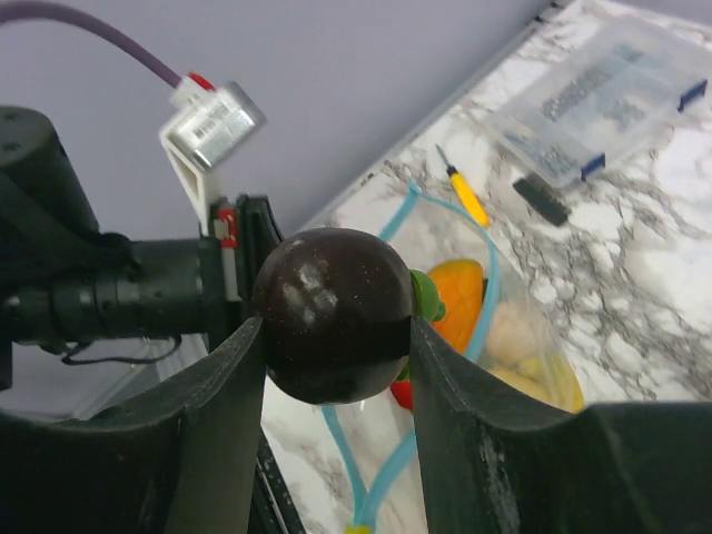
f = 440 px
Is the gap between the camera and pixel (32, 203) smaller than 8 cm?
No
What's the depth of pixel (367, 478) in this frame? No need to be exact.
46 cm
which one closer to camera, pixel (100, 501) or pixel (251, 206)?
Pixel (100, 501)
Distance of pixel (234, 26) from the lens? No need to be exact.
47 cm
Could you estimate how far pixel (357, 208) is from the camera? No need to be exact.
62 cm
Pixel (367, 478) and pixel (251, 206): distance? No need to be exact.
35 cm
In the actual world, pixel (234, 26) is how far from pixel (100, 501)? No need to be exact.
52 cm
